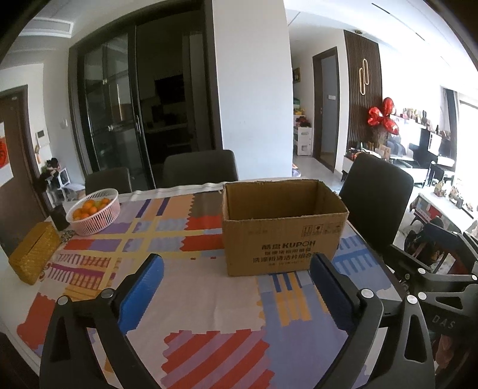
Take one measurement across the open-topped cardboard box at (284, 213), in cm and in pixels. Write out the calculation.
Real size ~ 20.8 cm
Edge pixels: (282, 179), (288, 272)
Apparent size = sqrt((288 - 282)**2 + (272 - 179)**2) = 93 px
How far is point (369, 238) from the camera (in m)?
0.687
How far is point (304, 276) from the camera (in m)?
0.357
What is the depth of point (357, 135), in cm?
210.0
